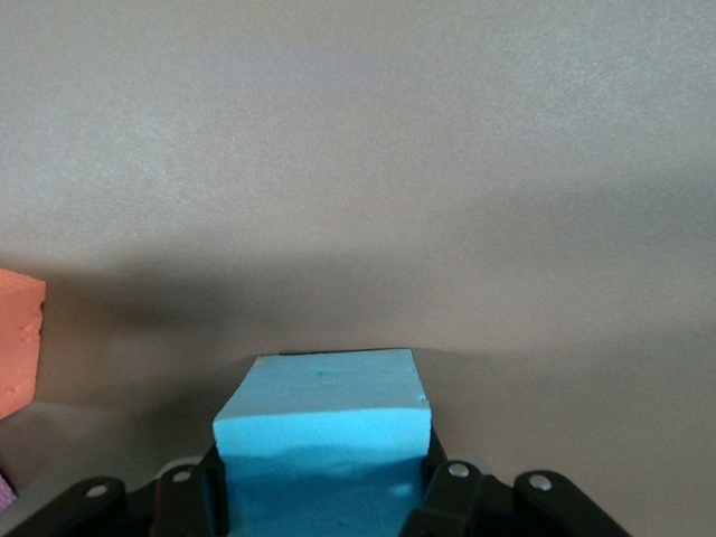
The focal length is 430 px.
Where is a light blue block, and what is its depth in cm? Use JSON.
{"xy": [321, 435], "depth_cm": 11.8}
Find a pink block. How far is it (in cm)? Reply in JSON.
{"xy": [20, 291], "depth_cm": 18.0}
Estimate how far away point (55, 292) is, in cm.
19.5
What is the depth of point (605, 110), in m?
0.153
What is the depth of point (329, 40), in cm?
16.0
